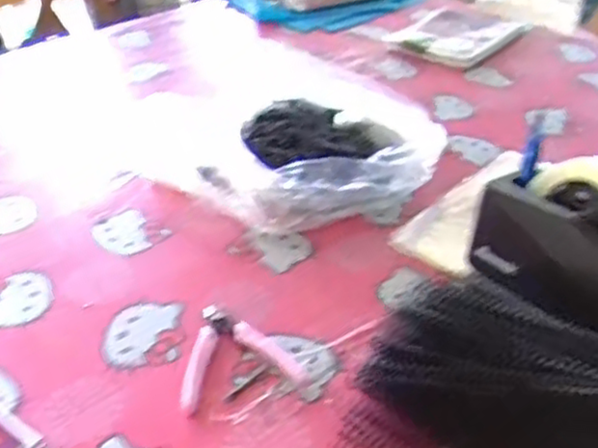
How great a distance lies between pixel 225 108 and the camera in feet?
3.136

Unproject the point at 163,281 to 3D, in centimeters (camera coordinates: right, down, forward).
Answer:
(-13.2, 5.7, 69.8)

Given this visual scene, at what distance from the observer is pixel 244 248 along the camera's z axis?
0.731m

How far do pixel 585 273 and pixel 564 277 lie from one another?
0.072ft

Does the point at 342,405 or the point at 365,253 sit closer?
the point at 342,405

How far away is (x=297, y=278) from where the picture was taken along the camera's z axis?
692 millimetres

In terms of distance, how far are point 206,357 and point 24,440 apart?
24.3 cm

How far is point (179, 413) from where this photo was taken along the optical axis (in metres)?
0.555

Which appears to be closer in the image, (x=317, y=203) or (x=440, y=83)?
(x=317, y=203)

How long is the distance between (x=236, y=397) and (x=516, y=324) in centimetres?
22.1

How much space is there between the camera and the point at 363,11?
4.559ft

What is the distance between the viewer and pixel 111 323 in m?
0.645

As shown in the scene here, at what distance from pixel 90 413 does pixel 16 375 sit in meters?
0.089

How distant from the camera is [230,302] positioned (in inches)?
26.64

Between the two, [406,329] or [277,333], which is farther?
[277,333]

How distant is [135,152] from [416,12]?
0.704 meters

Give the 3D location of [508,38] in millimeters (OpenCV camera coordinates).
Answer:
(357, -318, 1258)

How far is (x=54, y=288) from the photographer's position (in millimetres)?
679

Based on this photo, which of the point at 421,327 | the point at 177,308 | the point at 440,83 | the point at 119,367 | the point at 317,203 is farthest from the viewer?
the point at 440,83

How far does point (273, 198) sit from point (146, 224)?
5.62 inches

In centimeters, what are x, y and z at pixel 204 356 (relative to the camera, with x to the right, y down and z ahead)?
(-7.9, 11.2, 60.2)

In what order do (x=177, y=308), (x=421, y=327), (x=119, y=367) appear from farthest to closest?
(x=177, y=308) > (x=119, y=367) > (x=421, y=327)

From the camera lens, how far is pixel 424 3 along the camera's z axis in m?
1.393
